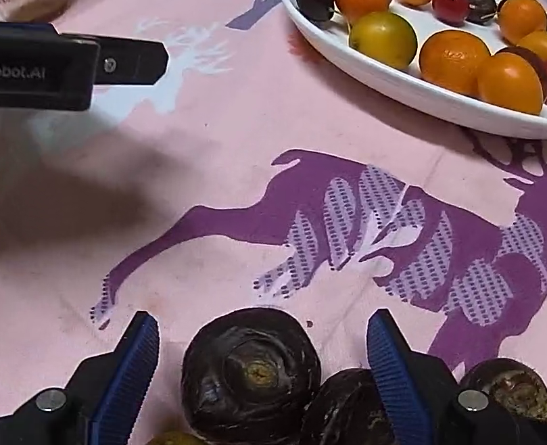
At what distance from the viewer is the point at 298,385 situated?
116 millimetres

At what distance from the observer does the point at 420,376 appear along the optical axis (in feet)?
0.284

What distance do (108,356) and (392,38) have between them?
0.680 feet

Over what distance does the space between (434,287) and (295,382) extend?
2.86 inches

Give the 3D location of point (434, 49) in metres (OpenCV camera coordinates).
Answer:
(0.090, -0.095, 0.206)

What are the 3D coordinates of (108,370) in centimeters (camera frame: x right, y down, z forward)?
(-3.7, 3.3, 8.5)

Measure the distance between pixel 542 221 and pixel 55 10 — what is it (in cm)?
40.2

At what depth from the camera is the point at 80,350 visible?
13.6 cm

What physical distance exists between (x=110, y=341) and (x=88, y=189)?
0.260 ft

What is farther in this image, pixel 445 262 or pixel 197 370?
pixel 445 262

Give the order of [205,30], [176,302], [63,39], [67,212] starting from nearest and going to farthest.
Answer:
1. [63,39]
2. [176,302]
3. [67,212]
4. [205,30]

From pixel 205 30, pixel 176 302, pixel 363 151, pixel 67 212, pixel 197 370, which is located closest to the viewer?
pixel 197 370

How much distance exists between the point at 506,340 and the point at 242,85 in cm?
18.9

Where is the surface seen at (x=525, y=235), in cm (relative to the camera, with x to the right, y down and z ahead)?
(11.8, 0.6, 17.1)

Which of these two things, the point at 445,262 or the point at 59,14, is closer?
the point at 445,262

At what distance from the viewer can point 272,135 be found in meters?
0.205

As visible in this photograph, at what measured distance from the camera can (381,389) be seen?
10.2cm

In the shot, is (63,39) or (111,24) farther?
(111,24)

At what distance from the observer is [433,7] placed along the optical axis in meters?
0.295

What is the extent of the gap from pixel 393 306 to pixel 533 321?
6.3 centimetres

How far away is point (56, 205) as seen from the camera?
17.7 centimetres

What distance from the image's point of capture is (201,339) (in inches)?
4.86

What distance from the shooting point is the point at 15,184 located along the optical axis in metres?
0.184
